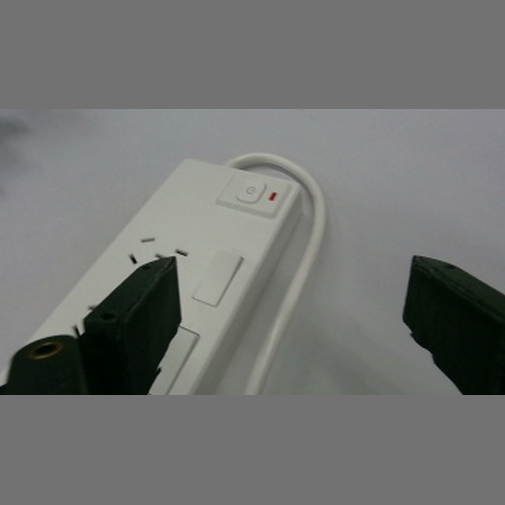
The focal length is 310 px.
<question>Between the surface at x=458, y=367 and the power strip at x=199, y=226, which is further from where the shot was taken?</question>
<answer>power strip at x=199, y=226</answer>
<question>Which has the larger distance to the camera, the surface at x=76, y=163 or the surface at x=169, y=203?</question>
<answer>surface at x=76, y=163</answer>
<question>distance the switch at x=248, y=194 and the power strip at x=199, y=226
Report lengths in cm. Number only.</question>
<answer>3.4</answer>
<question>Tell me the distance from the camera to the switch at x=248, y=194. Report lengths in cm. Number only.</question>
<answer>18.2</answer>
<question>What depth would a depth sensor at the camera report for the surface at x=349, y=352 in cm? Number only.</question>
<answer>14.8</answer>
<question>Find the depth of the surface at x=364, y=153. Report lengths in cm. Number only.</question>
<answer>22.9</answer>
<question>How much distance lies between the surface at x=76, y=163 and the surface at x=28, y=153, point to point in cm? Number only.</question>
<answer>6.1</answer>
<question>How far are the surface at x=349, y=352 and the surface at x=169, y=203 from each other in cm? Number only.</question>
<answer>13.2</answer>
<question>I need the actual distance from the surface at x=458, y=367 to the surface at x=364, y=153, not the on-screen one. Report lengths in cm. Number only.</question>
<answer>19.1</answer>
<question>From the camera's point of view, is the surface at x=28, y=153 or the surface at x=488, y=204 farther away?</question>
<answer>surface at x=28, y=153</answer>
